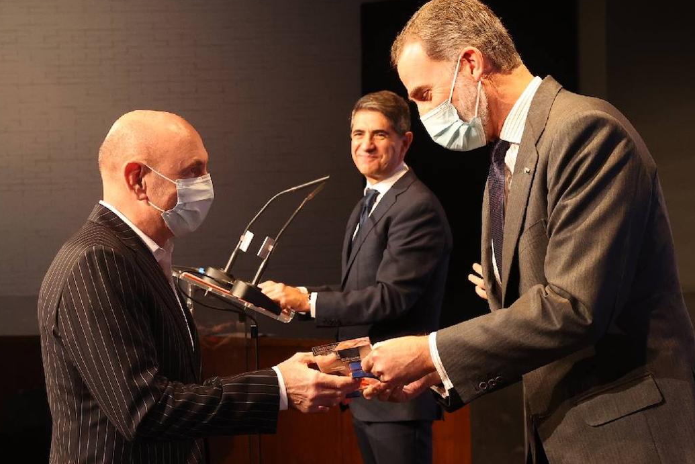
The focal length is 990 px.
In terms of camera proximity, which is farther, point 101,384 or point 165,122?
point 165,122

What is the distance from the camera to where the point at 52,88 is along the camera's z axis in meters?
8.92

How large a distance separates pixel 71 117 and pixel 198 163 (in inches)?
288

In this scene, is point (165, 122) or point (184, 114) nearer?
point (165, 122)

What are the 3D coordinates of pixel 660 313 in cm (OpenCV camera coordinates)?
(52, 13, 162)

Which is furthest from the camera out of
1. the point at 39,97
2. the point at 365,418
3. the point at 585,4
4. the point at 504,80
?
the point at 39,97

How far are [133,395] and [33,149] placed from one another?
25.2 ft

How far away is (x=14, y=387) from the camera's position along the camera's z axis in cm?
441

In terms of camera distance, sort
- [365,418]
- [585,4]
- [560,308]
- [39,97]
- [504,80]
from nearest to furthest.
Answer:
[560,308] → [504,80] → [365,418] → [585,4] → [39,97]

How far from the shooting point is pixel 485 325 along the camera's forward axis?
1639 mm

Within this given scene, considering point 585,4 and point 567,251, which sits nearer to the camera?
point 567,251

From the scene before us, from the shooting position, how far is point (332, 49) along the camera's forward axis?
30.0 ft

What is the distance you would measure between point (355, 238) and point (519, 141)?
1.71 meters

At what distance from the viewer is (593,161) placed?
1574 mm

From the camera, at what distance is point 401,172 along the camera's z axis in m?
3.48

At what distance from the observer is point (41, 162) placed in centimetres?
893

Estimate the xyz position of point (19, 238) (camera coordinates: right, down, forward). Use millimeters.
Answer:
(-2904, 54, 8846)

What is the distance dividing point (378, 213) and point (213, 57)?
242 inches

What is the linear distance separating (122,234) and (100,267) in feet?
0.56

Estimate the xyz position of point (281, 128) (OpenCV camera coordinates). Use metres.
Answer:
(-0.61, -0.95, 9.15)

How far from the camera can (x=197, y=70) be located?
9.14 metres

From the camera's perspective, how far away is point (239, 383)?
73.6 inches

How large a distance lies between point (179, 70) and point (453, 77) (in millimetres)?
7538
